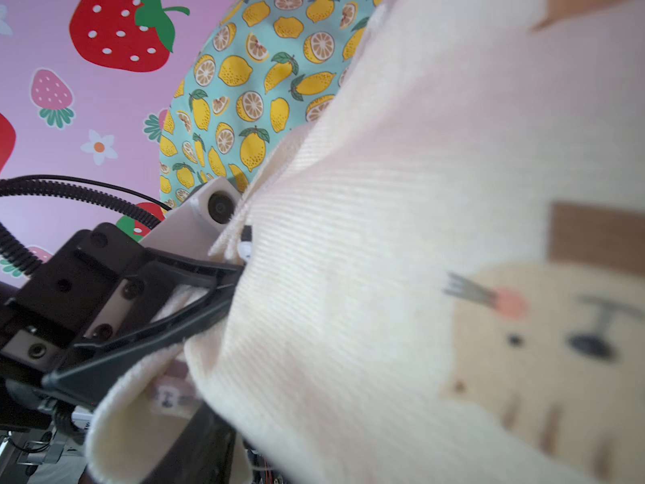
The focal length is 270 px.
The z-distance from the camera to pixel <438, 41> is 0.07 metres.
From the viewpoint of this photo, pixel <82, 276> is 0.11 metres away.
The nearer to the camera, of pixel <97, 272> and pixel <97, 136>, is pixel <97, 272>.
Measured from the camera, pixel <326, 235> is 0.06 metres away.
